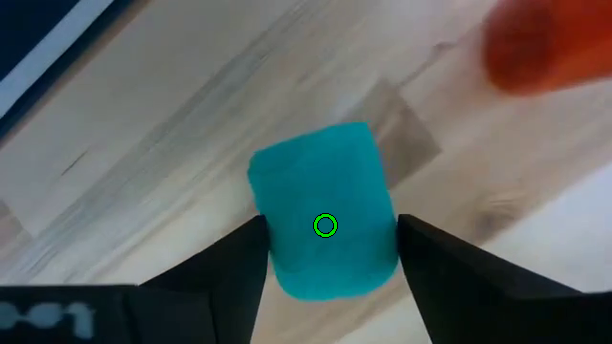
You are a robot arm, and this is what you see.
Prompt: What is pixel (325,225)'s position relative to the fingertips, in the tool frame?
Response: Expressed in the hand's own frame, the displacement to pixel (325,225) is 0.4 centimetres left, 0.6 centimetres up and 0.7 centimetres back.

